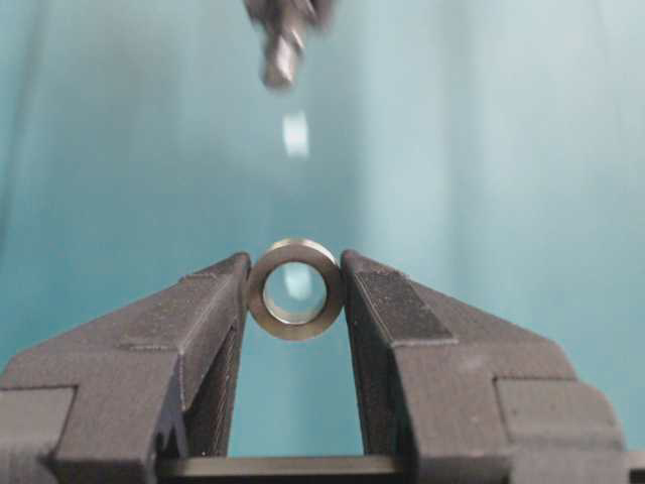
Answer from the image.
| the small thick silvery-brass metal washer distance from viewpoint | 0.317 metres |
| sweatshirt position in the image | Sweatshirt not visible |
